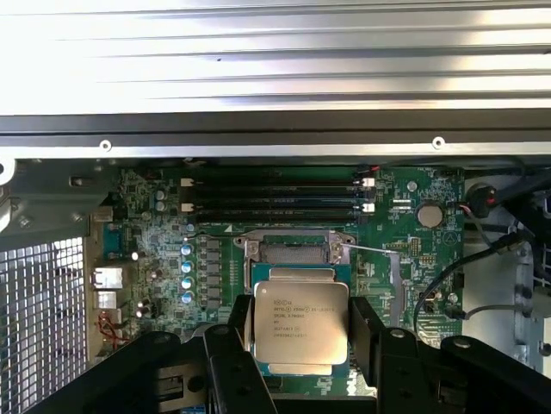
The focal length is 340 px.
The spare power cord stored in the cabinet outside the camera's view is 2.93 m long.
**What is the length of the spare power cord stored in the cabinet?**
2.93 m.

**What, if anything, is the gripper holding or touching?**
A computer processor.

**Say the depth of the cpu near (300, 323). [meters]**
Approximately 0.139 m.

**I'm trying to tell which is farther from the camera, the surface at (393, 196) or the surface at (402, 385).**
The surface at (393, 196).

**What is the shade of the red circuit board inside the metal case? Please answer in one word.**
Green.

**I want to know how far the surface at (351, 66) is from the camera. [meters]**
Approximately 0.305 m.

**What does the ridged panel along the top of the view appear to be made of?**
It appears to be made of bare metal.

